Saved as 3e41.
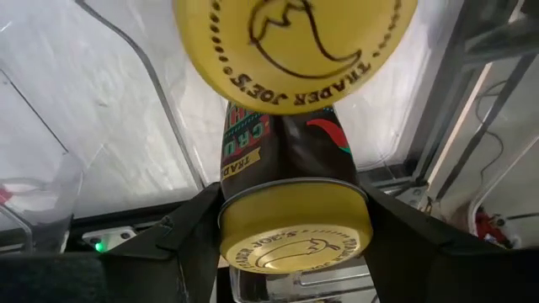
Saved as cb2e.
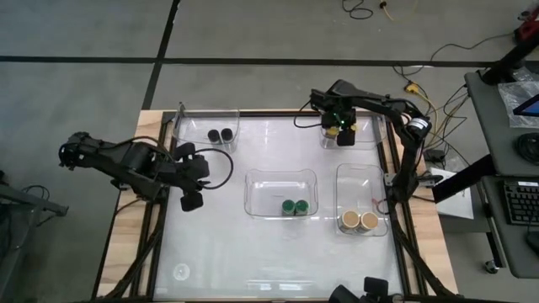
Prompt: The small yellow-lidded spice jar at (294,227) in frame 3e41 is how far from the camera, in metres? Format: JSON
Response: {"result_m": 0.073}

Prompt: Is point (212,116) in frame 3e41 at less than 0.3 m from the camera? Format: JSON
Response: {"result": true}

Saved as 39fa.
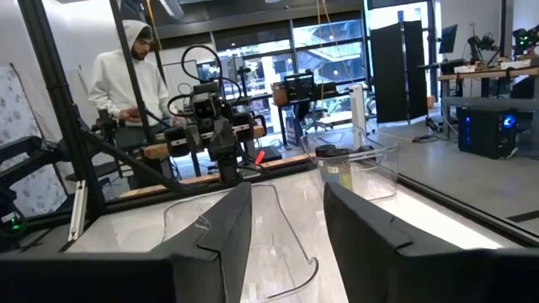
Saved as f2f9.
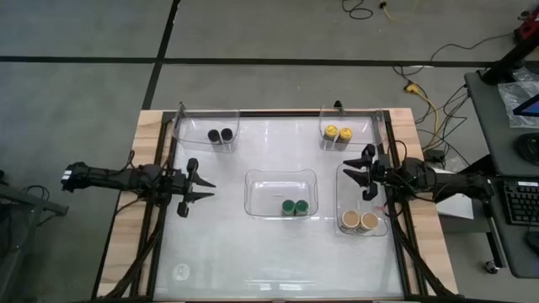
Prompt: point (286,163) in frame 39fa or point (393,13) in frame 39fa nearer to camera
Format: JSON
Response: {"result": "point (286,163) in frame 39fa"}

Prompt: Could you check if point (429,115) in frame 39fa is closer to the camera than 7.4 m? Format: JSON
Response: {"result": true}

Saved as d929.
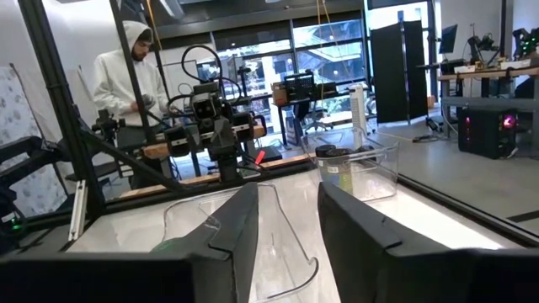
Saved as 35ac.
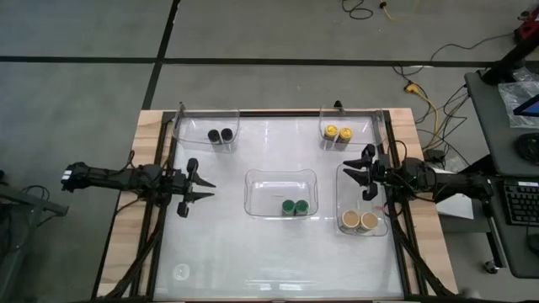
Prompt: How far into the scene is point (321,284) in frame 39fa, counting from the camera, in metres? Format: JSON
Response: {"result_m": 0.351}

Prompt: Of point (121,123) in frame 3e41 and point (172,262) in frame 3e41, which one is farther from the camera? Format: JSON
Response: {"result": "point (121,123) in frame 3e41"}

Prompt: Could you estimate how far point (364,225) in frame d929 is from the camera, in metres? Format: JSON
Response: {"result_m": 0.070}

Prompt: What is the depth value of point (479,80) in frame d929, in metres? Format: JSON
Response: {"result_m": 3.494}

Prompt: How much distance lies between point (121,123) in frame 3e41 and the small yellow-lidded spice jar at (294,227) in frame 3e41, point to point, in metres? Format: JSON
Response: {"result_m": 0.180}

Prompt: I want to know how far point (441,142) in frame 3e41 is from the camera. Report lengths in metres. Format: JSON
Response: {"result_m": 0.242}

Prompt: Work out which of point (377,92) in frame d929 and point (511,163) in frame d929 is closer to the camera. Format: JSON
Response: {"result": "point (511,163) in frame d929"}

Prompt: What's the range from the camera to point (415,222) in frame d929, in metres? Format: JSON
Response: {"result_m": 0.447}

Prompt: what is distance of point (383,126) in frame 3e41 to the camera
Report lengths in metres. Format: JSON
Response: {"result_m": 0.237}

